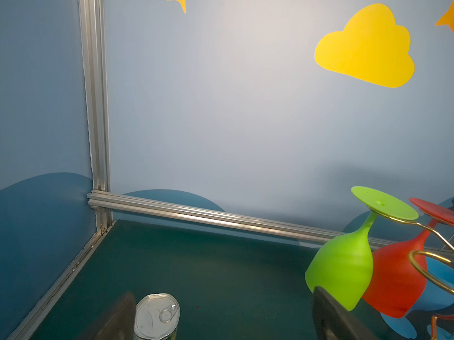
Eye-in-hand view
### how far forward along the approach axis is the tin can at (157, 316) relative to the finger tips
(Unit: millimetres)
132 millimetres in the pointing direction.

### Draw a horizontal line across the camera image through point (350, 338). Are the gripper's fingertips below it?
No.

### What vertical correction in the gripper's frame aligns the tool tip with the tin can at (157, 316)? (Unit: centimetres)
Go 23 centimetres down.

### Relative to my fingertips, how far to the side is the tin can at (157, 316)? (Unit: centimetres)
My estimate is 10 centimetres to the left.

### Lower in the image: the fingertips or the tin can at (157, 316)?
The tin can at (157, 316) is lower in the image.

